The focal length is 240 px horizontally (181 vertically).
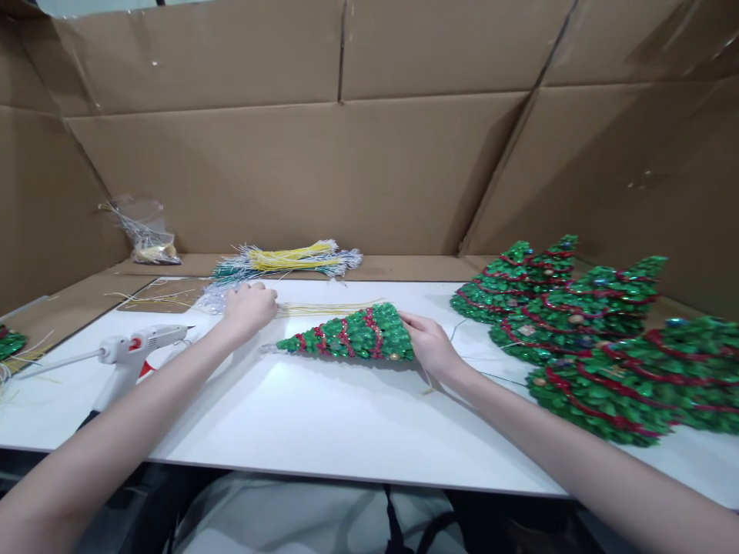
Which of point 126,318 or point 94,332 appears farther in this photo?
point 126,318

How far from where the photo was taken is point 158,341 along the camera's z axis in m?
0.241

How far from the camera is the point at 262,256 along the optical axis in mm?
520

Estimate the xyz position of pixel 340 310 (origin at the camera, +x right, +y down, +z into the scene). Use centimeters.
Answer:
(-5.4, 8.2, 44.6)

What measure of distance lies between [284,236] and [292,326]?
1.240ft

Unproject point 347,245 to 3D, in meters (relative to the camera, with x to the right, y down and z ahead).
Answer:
(-0.063, -0.117, 0.682)

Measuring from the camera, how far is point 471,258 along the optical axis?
752 millimetres

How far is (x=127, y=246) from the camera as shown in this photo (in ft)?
1.753

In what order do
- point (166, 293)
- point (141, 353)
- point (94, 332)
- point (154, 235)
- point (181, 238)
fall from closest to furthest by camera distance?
point (141, 353), point (94, 332), point (166, 293), point (154, 235), point (181, 238)

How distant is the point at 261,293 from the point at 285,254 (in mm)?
264

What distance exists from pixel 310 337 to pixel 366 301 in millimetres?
187

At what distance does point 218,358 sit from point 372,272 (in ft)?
1.421

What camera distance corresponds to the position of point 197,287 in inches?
17.60

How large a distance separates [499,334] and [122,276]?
78.4 centimetres

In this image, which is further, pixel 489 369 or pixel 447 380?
pixel 489 369

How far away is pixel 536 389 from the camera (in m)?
0.337

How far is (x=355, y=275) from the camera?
0.591 m

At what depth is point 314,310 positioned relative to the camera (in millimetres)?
436

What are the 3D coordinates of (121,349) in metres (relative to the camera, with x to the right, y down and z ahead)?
(-0.257, 0.103, 0.194)

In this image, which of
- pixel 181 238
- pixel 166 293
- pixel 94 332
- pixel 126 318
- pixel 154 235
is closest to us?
pixel 94 332

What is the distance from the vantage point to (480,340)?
423 mm

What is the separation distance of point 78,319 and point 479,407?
0.617 meters
